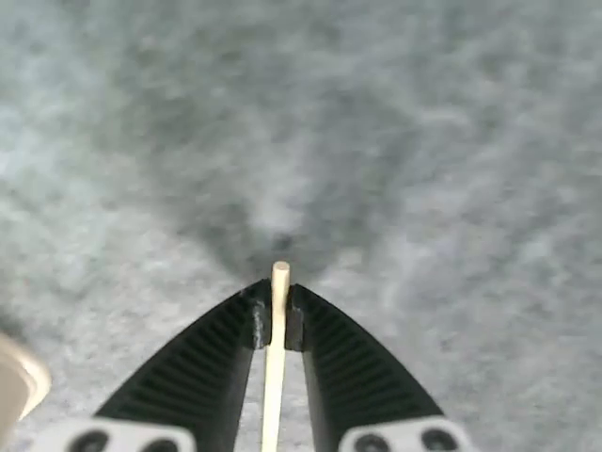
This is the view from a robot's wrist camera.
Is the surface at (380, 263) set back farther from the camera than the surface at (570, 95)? Yes
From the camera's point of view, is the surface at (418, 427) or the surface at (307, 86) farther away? surface at (307, 86)
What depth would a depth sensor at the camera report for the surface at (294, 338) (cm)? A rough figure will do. 11
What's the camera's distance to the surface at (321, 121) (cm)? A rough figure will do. 10
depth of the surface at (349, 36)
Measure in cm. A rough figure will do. 9
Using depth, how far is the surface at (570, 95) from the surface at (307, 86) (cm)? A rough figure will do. 7
